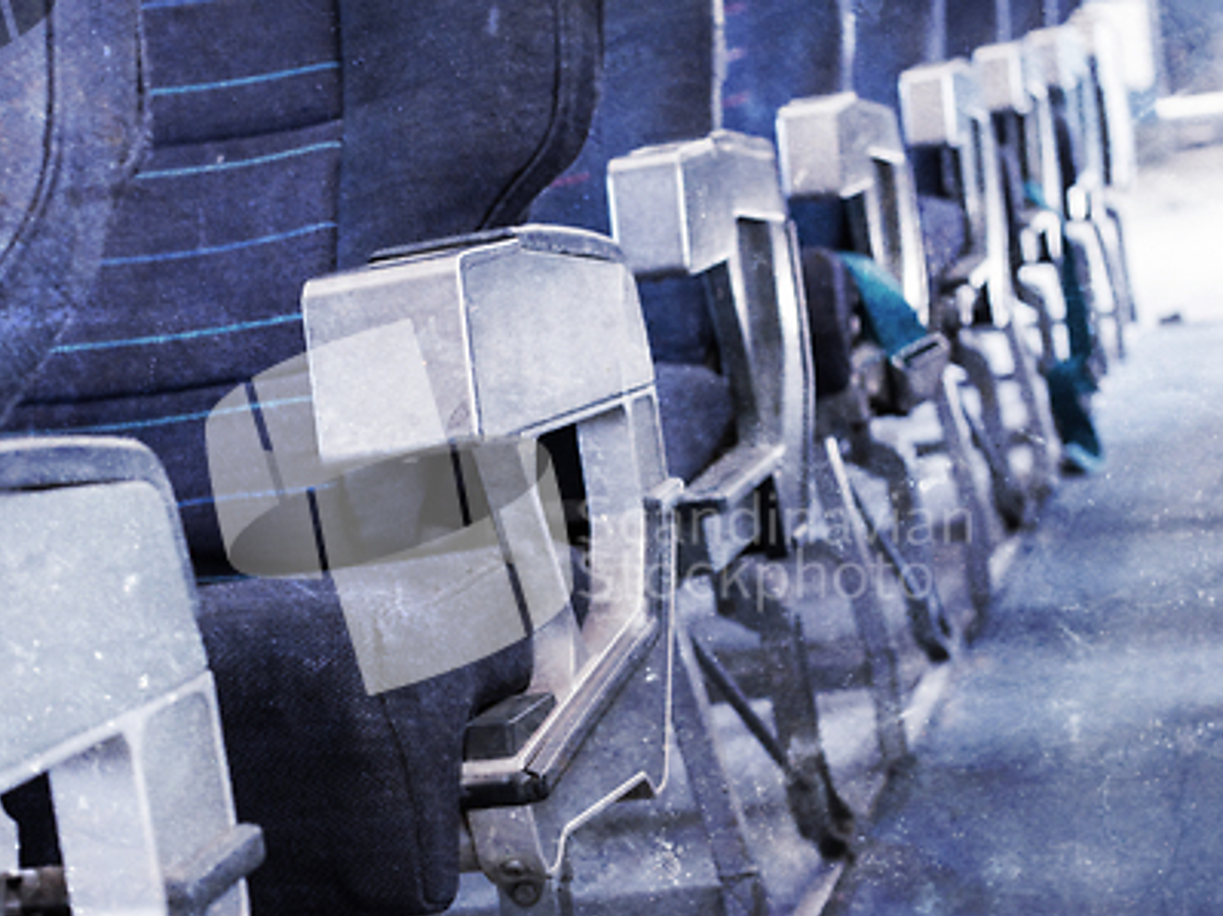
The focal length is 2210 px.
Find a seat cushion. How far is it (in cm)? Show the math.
Location: (341, 755)
Opposite edges: (265, 580), (409, 914)
Apparent size = sqrt((409 - 265)**2 + (914 - 580)**2) = 364 px
True size ~ 20.2 cm
Depth = focal length * true size / apparent size = 2210 * 20.2 / 364 = 122.6 cm
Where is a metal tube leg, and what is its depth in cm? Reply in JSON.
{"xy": [721, 825], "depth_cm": 185.0}
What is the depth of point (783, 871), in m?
2.118
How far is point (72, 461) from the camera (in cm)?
93.4
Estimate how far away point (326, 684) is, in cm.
121.3
